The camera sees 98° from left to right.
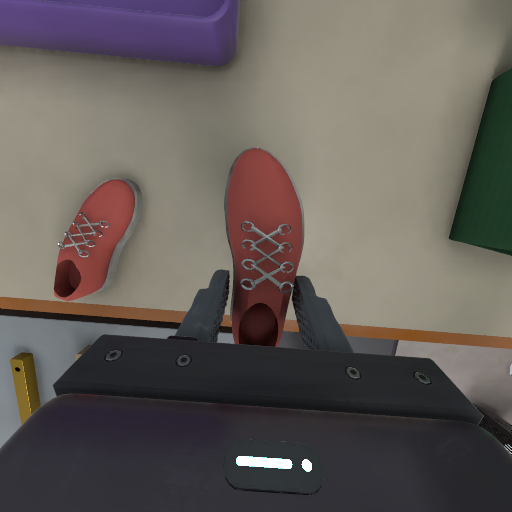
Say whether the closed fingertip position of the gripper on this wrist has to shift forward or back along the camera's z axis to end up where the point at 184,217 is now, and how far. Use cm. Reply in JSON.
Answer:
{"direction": "forward", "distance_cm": 9.7}

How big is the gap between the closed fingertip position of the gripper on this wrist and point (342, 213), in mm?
153

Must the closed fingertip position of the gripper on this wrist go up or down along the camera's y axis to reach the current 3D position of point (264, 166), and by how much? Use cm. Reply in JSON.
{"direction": "up", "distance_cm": 7.6}

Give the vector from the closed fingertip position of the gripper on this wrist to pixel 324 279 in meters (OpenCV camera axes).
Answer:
(0.081, 0.008, 0.113)

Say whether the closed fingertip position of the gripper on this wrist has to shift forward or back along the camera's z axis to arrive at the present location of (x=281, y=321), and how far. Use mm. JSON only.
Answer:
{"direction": "back", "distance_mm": 27}

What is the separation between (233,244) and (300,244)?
4.4cm

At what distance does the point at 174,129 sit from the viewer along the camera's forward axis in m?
0.239

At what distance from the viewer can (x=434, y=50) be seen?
22.3cm

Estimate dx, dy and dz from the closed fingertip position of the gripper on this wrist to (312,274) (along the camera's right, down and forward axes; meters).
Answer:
(0.066, 0.002, 0.112)

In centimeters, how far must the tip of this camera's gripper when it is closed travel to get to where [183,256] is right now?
14.3

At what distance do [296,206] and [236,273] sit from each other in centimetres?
5.9

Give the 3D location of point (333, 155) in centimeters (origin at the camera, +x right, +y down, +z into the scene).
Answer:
(8.5, -11.1, 24.4)

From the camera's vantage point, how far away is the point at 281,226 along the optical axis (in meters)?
0.136

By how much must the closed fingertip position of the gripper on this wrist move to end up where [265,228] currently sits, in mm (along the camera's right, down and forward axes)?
(2, -38, -24)

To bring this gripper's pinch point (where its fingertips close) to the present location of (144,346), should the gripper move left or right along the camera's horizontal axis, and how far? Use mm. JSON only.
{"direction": "left", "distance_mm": 39}

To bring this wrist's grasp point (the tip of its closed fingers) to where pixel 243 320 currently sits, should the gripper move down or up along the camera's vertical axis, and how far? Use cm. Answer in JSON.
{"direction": "down", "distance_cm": 2.3}

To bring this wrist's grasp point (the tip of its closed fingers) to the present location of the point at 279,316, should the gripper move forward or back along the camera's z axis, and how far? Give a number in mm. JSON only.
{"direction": "back", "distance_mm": 31}

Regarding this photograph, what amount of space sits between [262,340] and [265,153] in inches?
4.90

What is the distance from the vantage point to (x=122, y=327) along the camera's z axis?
0.291m

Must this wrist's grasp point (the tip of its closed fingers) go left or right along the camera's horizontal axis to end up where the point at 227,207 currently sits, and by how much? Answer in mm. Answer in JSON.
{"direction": "left", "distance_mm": 23}
